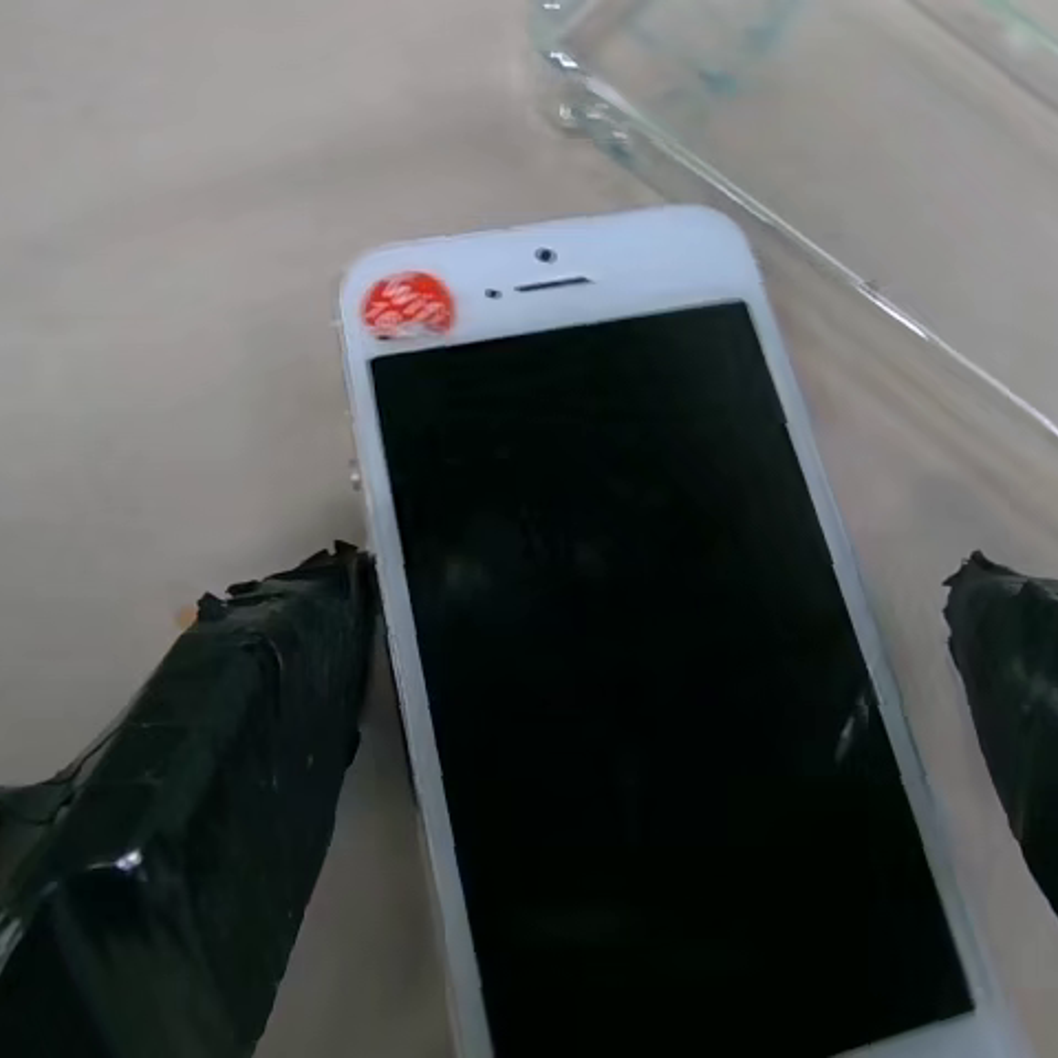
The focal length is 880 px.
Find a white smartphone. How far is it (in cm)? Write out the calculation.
Position in the image: (642, 640)
Edge pixels: (403, 701), (872, 620)
Size in pixels = sqrt((872 - 403)^2 + (701 - 620)^2) = 476 px
Physical size: about 5.3 cm
Depth = focal length * physical size / size in pixels = 880 * 5.3 / 476 = 9.8 cm
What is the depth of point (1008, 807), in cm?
8.3
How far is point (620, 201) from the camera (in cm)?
12.7
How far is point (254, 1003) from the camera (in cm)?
6.7
